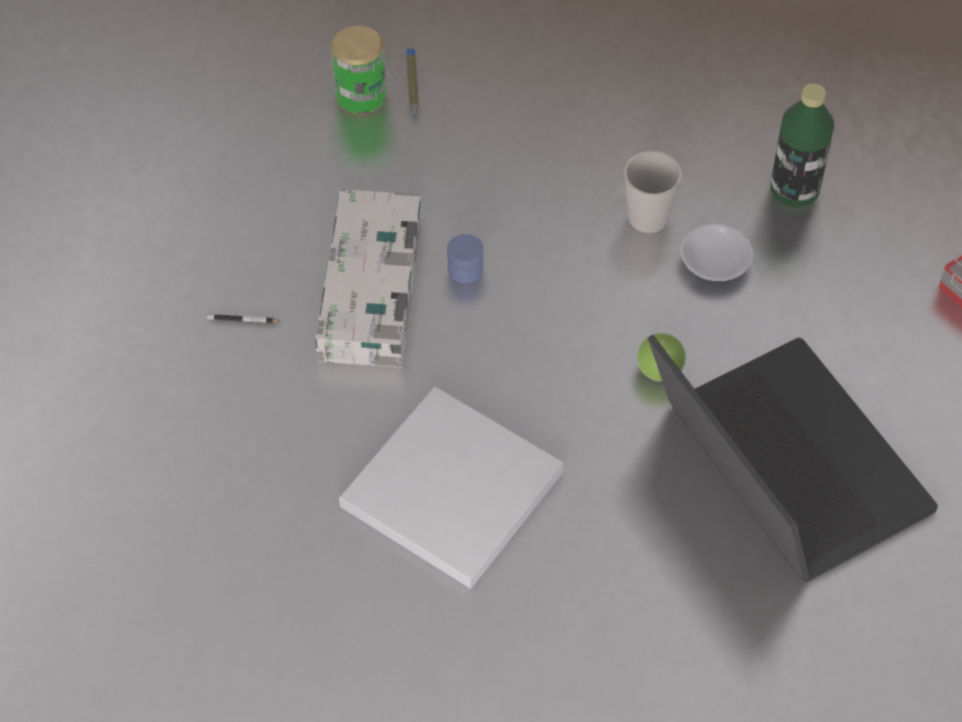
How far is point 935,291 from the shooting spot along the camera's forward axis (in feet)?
8.667

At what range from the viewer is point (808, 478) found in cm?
246.5

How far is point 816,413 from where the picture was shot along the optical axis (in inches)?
99.21

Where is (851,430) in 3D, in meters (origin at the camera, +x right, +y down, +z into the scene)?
(0.471, 0.088, 2.505)

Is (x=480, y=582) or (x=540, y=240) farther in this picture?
(x=540, y=240)

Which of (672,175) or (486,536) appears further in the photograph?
(672,175)

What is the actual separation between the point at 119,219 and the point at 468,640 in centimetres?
80.3

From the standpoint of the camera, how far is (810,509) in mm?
2440

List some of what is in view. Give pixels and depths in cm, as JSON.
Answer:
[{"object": "can", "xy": [359, 69], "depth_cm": 274.3}, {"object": "box", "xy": [369, 278], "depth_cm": 259.5}]

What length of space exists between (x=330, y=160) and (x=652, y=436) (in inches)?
24.82

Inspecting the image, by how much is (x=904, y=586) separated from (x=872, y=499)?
11.8 cm

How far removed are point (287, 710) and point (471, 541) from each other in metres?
0.301

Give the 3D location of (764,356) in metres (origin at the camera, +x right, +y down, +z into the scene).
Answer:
(0.369, -0.006, 2.569)

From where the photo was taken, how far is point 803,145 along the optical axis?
8.588 ft

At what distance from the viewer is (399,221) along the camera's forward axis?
8.690 feet

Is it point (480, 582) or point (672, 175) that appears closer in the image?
point (480, 582)

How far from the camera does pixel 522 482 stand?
244.9 centimetres

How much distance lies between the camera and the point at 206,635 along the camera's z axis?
2.362m
